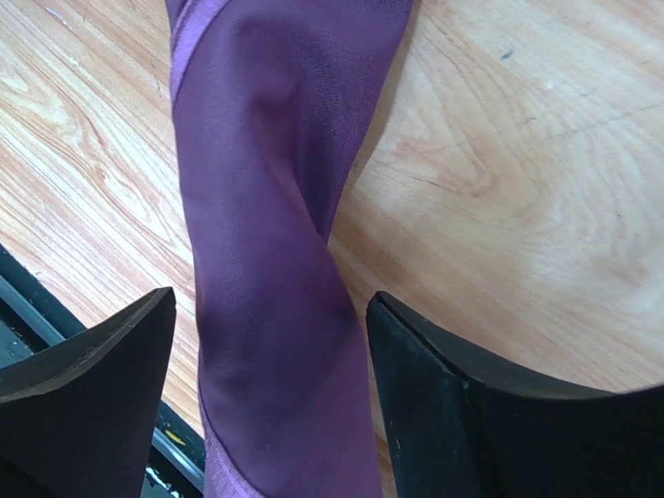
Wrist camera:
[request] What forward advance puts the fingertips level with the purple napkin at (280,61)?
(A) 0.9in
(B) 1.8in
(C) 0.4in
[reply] (B) 1.8in
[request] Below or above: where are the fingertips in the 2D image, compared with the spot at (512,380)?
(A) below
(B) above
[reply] (B) above
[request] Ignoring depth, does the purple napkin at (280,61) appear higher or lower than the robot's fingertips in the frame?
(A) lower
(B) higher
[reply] (B) higher
